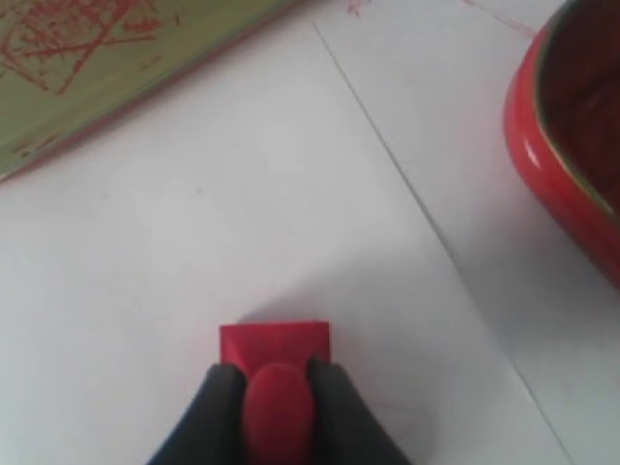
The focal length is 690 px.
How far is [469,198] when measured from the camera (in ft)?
0.50

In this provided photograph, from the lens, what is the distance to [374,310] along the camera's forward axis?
0.15m

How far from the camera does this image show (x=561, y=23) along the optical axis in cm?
13.4

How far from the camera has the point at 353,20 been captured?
155 mm

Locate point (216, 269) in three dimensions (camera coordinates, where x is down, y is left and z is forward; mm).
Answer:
(8, 20, 148)

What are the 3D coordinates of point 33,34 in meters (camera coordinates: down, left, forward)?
(-0.043, 0.061, 0.150)

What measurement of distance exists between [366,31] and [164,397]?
0.09m

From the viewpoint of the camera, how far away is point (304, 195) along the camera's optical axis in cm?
15.1

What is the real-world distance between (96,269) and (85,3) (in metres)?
0.06

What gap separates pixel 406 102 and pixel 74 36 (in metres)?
0.07

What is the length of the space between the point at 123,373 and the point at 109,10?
7.9 centimetres

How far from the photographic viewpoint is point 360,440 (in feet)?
0.30

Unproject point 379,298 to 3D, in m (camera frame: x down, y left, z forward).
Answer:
(0.014, -0.015, 0.149)

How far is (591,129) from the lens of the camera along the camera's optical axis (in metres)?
0.15

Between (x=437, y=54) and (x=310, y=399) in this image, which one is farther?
(x=437, y=54)

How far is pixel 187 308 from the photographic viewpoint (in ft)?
0.48

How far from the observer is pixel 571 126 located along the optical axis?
0.15 meters

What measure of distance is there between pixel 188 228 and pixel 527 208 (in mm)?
73
